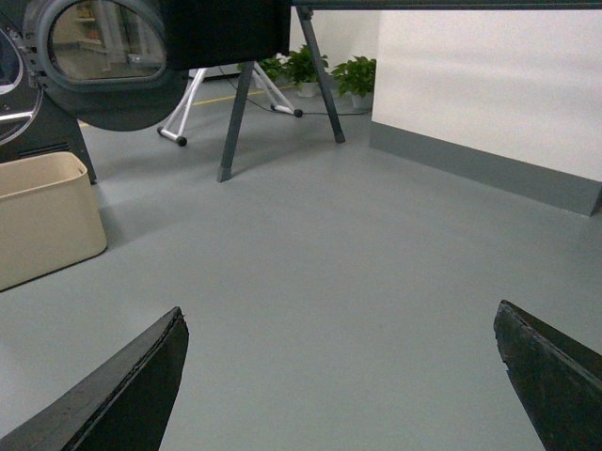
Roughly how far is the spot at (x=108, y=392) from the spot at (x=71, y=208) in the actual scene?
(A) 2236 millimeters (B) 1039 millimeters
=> (B)
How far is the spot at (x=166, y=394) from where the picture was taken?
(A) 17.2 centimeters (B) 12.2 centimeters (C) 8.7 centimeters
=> (C)
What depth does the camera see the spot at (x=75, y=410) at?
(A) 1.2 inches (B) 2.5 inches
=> (B)
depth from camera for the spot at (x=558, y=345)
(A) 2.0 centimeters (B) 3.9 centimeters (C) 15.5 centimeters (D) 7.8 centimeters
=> (D)
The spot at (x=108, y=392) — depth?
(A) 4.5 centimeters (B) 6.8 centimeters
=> (B)
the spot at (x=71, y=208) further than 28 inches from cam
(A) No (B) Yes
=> (B)
